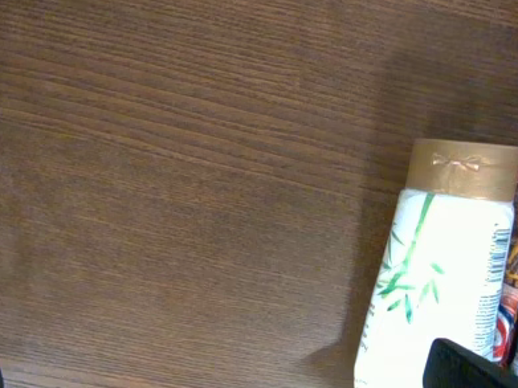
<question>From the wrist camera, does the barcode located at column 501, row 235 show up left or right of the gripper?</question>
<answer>I'd say right.</answer>
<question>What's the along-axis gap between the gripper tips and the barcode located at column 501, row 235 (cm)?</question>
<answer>Approx. 10.2 cm.</answer>
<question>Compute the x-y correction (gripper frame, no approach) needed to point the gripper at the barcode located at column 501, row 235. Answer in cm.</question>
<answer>You'd move 13.2 cm right and 2.3 cm down.</answer>
